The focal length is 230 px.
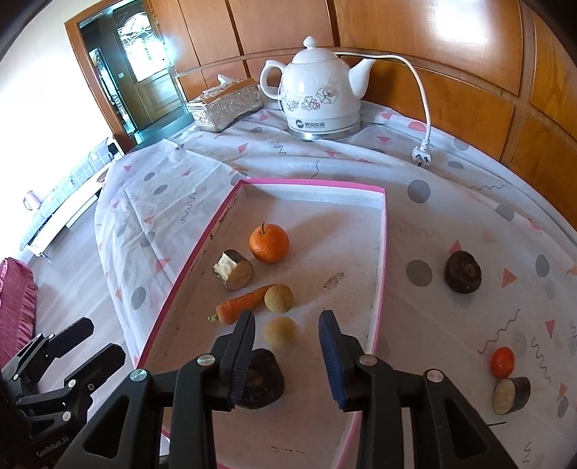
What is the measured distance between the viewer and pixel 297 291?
0.696ft

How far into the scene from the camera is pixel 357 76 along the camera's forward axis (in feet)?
1.039

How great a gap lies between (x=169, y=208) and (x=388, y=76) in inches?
18.92

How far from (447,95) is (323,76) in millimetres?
226

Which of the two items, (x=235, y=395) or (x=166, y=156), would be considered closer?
(x=235, y=395)

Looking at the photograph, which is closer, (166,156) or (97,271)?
(166,156)

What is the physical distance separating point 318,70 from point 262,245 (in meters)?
0.313

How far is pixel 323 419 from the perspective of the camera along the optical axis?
13.4 cm

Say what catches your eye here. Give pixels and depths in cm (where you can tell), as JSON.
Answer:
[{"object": "small orange fruit", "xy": [502, 362]}, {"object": "carrot", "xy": [240, 304], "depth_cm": 19.6}, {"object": "pink-rimmed tray", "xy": [380, 254]}, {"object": "white kettle", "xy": [321, 94], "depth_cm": 33.3}, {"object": "tissue box", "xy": [226, 104], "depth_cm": 50.5}, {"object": "cut brown chunk", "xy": [234, 270], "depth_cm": 20.6}]

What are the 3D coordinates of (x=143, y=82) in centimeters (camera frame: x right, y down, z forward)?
(-240.9, -266.0, 269.1)

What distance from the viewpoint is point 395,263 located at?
0.214 meters

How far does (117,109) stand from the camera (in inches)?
105.38

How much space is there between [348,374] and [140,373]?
0.076 metres

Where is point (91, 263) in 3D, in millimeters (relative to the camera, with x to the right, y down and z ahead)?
(-1400, 163, 1178)

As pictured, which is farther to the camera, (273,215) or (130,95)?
(130,95)

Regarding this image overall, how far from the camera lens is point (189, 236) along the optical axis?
0.294 meters

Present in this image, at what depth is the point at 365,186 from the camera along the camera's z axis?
0.251m

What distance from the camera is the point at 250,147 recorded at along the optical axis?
0.419m
